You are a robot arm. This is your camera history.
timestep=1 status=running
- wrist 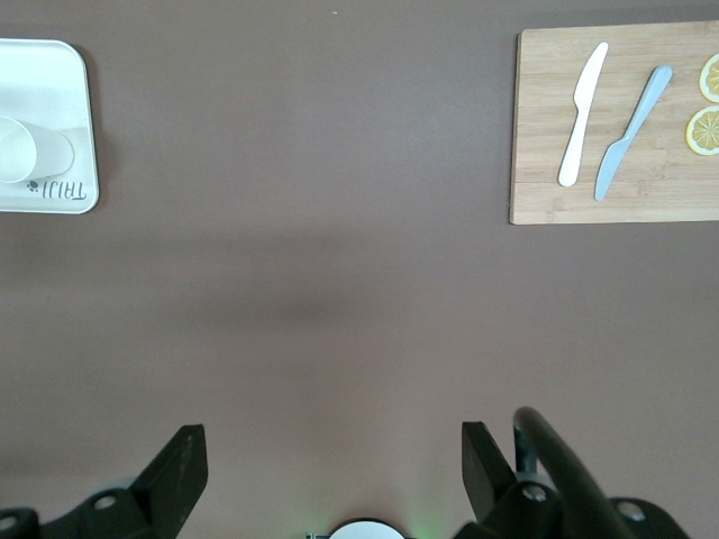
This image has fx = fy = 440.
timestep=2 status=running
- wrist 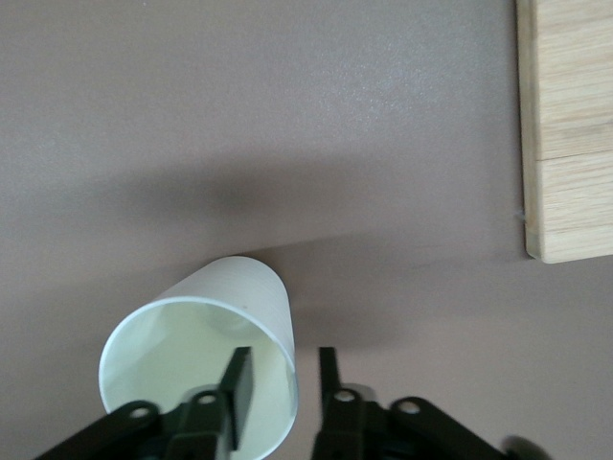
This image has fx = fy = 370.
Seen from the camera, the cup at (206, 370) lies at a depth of 0.192 m.
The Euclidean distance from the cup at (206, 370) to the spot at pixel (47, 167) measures 0.137 m.
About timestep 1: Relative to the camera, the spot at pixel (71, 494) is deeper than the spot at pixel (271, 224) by 0.109 m.
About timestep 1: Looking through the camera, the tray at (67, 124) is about 0.575 m away.
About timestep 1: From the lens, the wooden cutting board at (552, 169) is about 0.559 m away.
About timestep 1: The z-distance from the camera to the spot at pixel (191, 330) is 0.639 m.
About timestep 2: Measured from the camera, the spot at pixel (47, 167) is 0.196 m away.
